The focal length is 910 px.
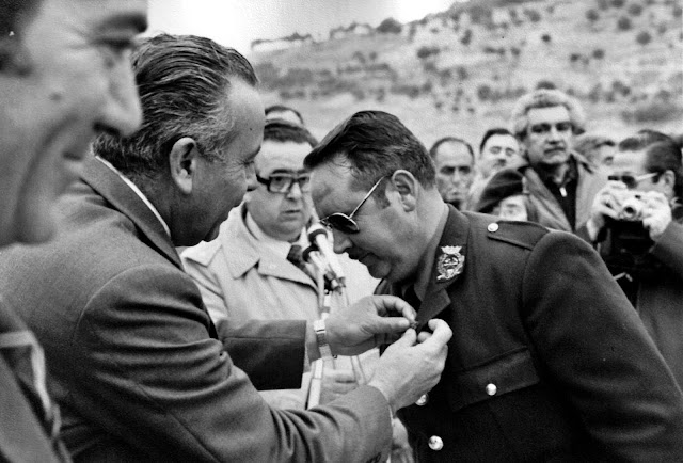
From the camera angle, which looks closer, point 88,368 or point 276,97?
point 88,368

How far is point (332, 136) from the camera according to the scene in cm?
288

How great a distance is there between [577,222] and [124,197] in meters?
3.41

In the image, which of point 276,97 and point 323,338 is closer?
point 323,338

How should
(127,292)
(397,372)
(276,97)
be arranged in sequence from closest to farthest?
1. (127,292)
2. (397,372)
3. (276,97)

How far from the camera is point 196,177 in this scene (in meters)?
2.33

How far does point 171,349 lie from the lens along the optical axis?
1914mm

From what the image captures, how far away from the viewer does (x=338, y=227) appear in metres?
2.84

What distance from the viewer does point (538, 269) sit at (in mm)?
2482

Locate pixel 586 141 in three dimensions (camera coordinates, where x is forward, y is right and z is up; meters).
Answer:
(7.01, 1.88, 0.69)

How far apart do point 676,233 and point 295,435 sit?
2.43 m

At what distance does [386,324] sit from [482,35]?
17.7ft

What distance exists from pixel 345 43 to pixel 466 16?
117 centimetres

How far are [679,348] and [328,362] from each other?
1.47 meters

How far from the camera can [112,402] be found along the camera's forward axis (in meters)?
1.89

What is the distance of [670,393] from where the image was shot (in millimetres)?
2445

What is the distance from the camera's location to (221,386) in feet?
6.42

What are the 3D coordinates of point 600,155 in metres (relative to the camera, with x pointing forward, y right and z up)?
(6.93, 1.96, 0.58)

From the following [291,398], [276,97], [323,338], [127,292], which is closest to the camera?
[127,292]

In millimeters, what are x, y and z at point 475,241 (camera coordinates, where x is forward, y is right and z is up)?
(2705, 396, -30)

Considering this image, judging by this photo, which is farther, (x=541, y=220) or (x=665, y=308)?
(x=541, y=220)

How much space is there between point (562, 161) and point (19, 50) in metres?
4.61

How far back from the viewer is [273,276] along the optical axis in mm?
4070
